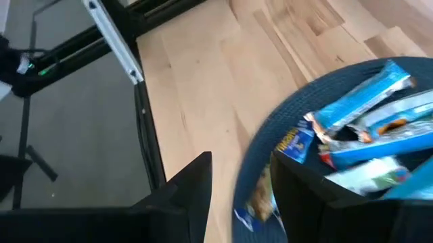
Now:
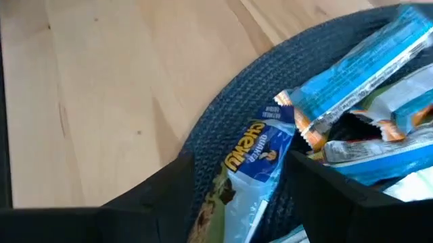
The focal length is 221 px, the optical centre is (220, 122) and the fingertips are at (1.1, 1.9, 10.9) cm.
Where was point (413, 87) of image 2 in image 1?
[382, 114]
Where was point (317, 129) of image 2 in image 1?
[328, 134]
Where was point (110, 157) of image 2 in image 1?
[212, 144]
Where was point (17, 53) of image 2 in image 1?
[154, 82]
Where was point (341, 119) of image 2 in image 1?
[342, 129]
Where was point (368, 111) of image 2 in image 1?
[356, 125]
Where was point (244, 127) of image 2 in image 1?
[287, 130]
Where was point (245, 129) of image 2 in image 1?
[287, 132]
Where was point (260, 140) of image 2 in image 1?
[295, 138]
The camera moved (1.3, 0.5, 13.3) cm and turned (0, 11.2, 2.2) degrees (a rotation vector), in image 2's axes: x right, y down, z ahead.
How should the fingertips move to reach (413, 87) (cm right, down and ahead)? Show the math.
Same point in image 1: (382, 114)
Lens distortion: small
Corrected for the turn = (382, 114) rotated by (0, -11.2, -2.2) degrees = (323, 110)
Shift in x = 323 - 413 = -90 px
Pixels from centre = 323 - 220 = 103 px
Depth = (focal length * move right - pixels from centre * move ahead) / shift = (221 * 1.3 - 103 * 13.3) / (-90) = (287.3 - 1369.9) / (-90) = -1082.6 / (-90) = 12.0 cm
Right of the camera = (x - centre x) * depth / focal length = (413 - 220) * 12.0 / 221 = 10.5 cm
Down from the camera = (y - centre y) * depth / focal length = (87 - 122) * 12.0 / 221 = -1.9 cm
Offset = (right, down, depth) - fingertips = (10.5, -1.9, 12.0) - (1.1, 1.9, 10.9) = (9.4, -3.8, 1.1) cm
Between the fingers? no
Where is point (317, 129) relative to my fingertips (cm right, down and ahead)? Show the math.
Same point in image 1: (328, 134)
Lens distortion: small
Corrected for the turn = (328, 134) rotated by (0, -11.2, -2.2) degrees = (279, 130)
Shift in x = 279 - 317 = -38 px
Pixels from centre = 279 - 220 = 59 px
Depth = (focal length * move right - pixels from centre * move ahead) / shift = (221 * 1.3 - 59 * 13.3) / (-38) = (287.3 - 784.7) / (-38) = -497.4 / (-38) = 13.1 cm
Right of the camera = (x - centre x) * depth / focal length = (317 - 220) * 13.1 / 221 = 5.7 cm
Down from the camera = (y - centre y) * depth / focal length = (129 - 122) * 13.1 / 221 = 0.4 cm
Offset = (right, down, depth) - fingertips = (5.7, 0.4, 13.1) - (1.1, 1.9, 10.9) = (4.6, -1.5, 2.2) cm
Between the fingers? no
